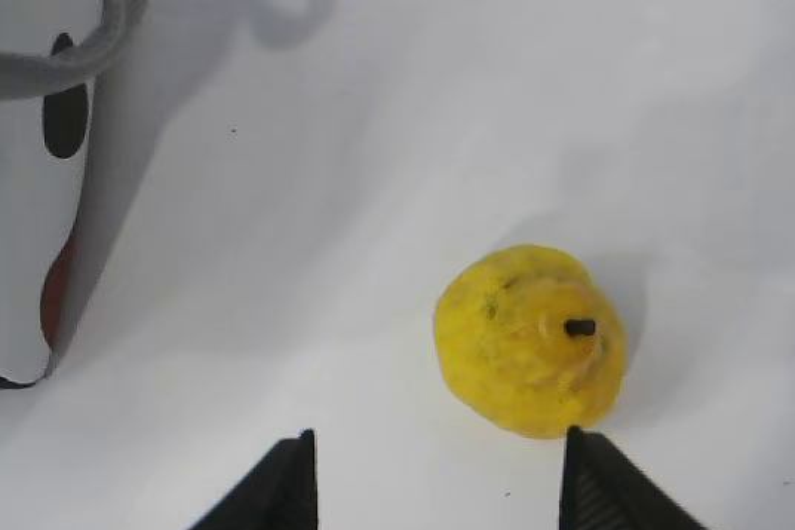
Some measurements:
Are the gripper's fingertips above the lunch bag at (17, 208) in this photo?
no
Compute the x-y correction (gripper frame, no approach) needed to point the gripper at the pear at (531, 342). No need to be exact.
4 cm right and 4 cm down
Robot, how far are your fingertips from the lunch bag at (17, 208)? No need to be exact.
24 cm
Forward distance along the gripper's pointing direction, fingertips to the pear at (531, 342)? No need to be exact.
13 cm
